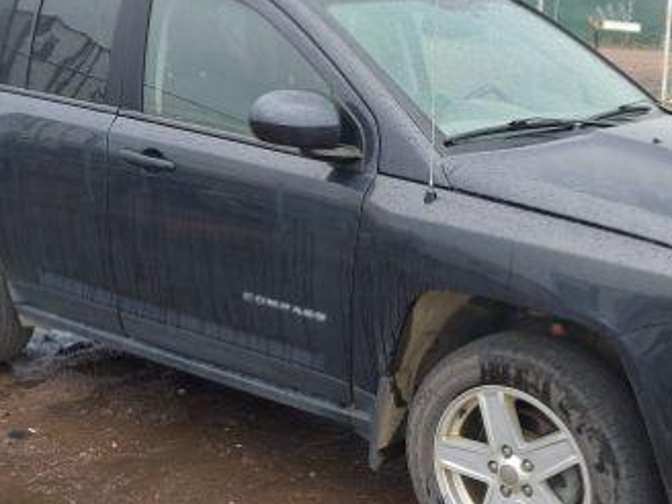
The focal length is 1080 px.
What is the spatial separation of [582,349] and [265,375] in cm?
122

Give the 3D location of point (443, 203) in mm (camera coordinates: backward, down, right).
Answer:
(-3227, -144, 321)

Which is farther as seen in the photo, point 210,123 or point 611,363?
point 210,123

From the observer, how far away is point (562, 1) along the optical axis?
16.2 m

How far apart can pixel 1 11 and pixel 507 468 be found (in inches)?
118

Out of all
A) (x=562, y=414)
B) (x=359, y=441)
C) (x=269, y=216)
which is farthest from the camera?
(x=359, y=441)

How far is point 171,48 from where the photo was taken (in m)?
4.06

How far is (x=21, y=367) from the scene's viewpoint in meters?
5.24

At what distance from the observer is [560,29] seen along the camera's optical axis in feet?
15.2

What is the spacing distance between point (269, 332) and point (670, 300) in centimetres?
147

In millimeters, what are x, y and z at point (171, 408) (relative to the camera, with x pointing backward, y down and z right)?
(-4677, 669, -699)

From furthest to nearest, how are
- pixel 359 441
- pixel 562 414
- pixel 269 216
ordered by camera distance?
pixel 359 441 → pixel 269 216 → pixel 562 414

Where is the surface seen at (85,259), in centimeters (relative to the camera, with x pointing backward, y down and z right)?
(-432, 3, -97)

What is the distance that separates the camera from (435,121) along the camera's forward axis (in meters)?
3.45

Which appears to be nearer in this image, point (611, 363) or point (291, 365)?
point (611, 363)

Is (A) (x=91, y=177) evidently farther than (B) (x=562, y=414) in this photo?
Yes

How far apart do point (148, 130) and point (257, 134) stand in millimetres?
716

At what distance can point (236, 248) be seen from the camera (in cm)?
374

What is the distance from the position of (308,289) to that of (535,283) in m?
0.87

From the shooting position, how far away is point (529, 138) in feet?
11.6

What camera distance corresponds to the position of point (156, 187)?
3.94 metres

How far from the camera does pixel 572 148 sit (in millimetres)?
3414

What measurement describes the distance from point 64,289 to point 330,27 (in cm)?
164
